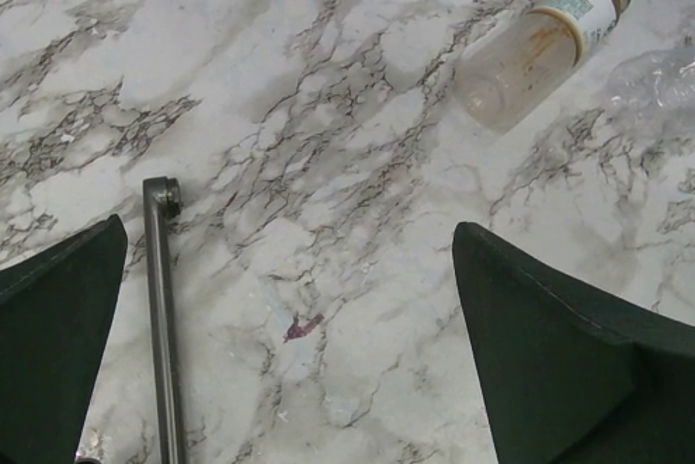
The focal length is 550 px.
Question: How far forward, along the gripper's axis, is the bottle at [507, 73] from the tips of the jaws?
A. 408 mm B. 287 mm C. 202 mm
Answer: C

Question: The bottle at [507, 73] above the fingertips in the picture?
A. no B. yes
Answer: B

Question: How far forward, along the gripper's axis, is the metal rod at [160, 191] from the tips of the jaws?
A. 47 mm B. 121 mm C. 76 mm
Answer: B

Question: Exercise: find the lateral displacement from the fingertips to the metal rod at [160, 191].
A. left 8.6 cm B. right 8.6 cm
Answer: A

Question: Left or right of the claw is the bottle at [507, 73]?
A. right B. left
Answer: A

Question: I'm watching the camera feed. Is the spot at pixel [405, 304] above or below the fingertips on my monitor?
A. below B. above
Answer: A

